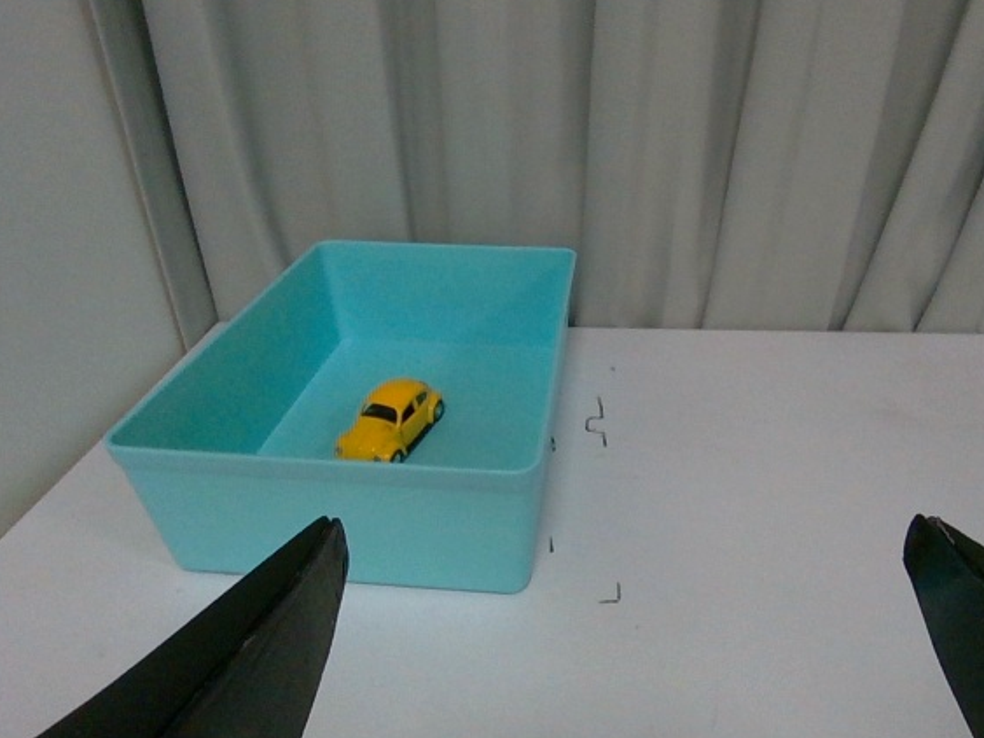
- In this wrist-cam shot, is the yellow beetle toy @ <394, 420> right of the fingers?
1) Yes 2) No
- 2
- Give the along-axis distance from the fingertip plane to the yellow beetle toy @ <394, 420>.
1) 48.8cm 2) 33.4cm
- 2
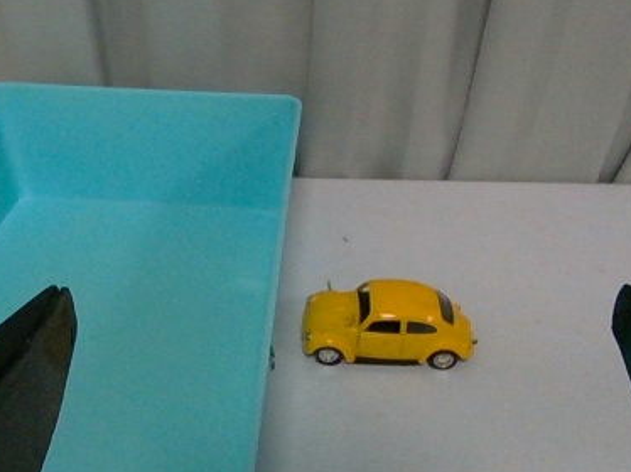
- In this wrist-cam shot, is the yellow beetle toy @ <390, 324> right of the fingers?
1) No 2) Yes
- 2
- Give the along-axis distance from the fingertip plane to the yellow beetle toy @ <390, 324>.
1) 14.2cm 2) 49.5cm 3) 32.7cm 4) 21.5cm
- 4
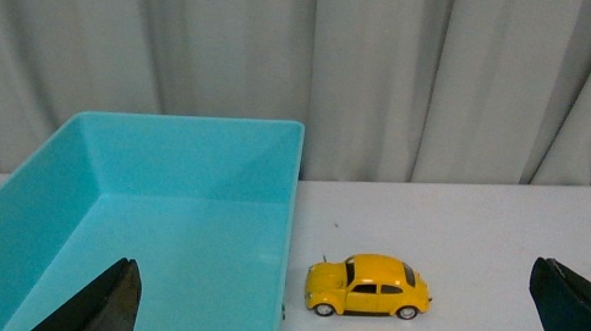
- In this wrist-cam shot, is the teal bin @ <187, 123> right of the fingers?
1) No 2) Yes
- 1
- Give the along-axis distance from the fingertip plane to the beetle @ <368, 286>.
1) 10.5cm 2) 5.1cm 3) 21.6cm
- 3
